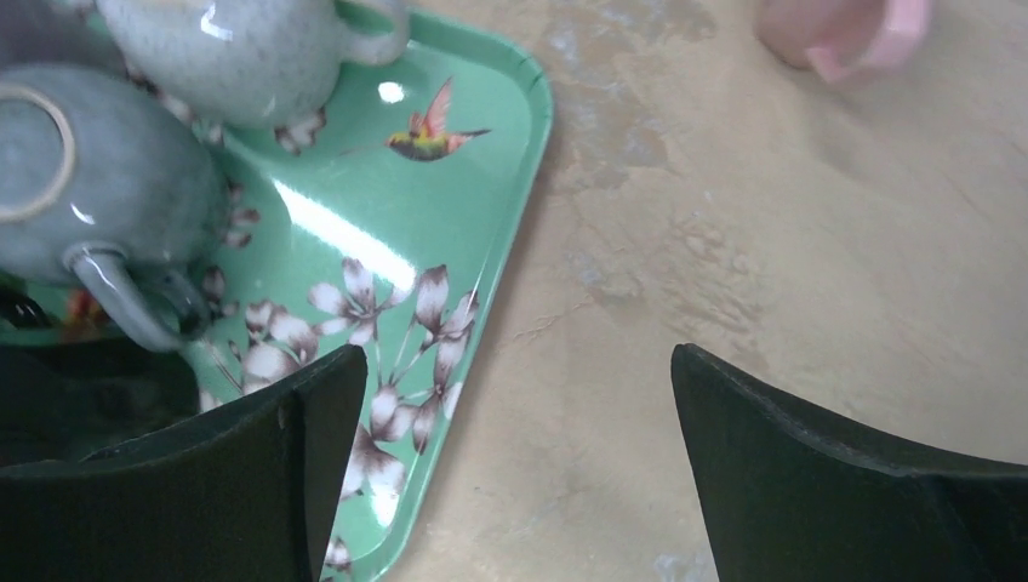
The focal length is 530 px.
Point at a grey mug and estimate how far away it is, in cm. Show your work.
Location: (112, 181)
Edge pixels: (114, 76), (114, 321)
Size in the image = 321 − 76 = 245 px
Physical size ≈ 10.4 cm
Depth = focal length × physical size / size in the image = 530 × 10.4 / 245 = 22.5 cm
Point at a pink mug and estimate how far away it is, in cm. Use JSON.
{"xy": [851, 39], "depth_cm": 23.8}
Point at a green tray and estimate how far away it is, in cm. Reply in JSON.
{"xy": [358, 260], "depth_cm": 28.8}
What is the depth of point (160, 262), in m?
0.24
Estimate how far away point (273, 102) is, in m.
0.25
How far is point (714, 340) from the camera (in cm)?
29.1
